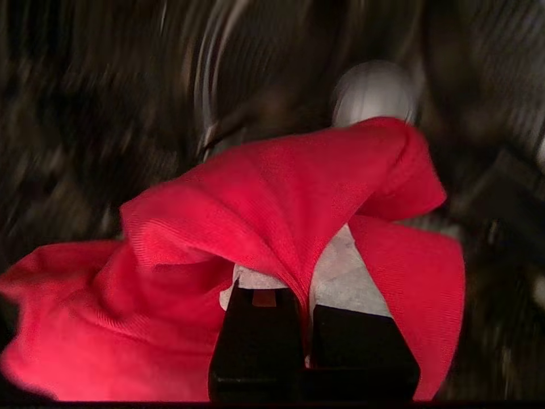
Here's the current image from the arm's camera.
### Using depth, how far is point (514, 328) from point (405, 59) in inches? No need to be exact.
As the crow flies, point (514, 328) to point (405, 59) is 13 inches.

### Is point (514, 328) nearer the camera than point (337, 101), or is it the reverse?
Between point (514, 328) and point (337, 101), the one more in the foreground is point (514, 328).

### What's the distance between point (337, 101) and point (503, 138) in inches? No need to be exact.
Measured in 3D, the distance from point (337, 101) to point (503, 138) is 9 inches.

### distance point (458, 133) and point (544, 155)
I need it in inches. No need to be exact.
The Euclidean distance from point (458, 133) to point (544, 155) measures 4 inches.

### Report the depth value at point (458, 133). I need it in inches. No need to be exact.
Measured from the camera, point (458, 133) is 19 inches away.

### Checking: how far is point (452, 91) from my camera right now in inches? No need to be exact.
Seen from the camera, point (452, 91) lies at a depth of 19 inches.

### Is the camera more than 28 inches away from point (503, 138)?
No

